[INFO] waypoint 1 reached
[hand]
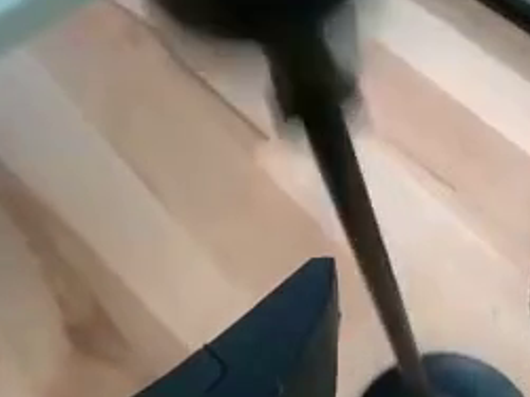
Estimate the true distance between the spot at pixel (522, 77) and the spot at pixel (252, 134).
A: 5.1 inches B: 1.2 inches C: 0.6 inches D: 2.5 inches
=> A: 5.1 inches
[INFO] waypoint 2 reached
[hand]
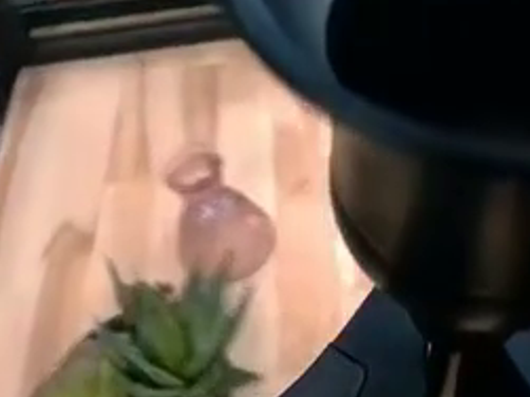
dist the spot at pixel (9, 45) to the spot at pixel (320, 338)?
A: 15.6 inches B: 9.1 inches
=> A: 15.6 inches
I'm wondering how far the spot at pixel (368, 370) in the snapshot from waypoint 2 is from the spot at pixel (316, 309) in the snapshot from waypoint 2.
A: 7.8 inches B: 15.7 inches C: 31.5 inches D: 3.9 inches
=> B: 15.7 inches
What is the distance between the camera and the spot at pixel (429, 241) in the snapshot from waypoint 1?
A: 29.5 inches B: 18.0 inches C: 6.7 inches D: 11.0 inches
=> D: 11.0 inches
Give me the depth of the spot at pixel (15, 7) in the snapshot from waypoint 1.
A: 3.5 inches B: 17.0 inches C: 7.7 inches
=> C: 7.7 inches
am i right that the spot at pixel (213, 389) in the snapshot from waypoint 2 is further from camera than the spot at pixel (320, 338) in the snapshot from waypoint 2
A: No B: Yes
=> A: No
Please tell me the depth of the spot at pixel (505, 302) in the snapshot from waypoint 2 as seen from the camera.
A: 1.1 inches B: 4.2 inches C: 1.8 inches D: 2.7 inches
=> D: 2.7 inches
